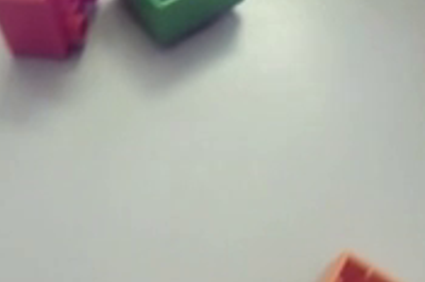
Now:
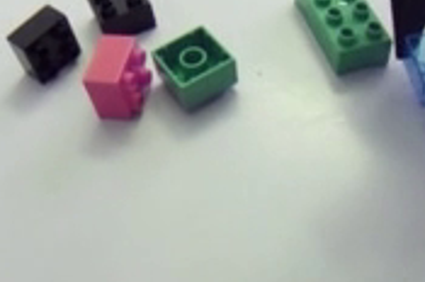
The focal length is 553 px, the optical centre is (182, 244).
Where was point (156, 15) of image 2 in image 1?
out of view
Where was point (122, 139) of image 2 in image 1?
[54, 91]
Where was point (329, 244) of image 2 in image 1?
[402, 278]
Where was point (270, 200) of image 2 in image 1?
[310, 203]
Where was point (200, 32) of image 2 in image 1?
out of view
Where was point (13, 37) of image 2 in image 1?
out of view
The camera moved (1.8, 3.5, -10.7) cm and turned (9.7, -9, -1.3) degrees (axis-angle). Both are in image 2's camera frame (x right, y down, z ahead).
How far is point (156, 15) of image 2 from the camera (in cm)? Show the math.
Match in image 1: out of view, so can't triangulate
Depth by eye ~ 30.9 cm
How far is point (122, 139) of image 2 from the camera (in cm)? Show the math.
Match in image 1: (54, 91)
Lens distortion: too large to triangulate
Depth by eye ~ 27.6 cm
